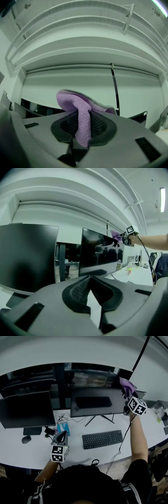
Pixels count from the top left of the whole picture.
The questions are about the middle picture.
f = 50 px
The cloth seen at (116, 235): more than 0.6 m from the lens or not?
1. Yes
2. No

2.

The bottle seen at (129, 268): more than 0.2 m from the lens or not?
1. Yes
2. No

1.

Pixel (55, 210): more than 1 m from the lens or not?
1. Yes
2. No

2.

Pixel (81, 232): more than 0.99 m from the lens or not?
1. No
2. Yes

1.

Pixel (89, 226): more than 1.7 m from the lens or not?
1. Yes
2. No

2.

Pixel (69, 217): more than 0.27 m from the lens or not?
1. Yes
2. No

1.

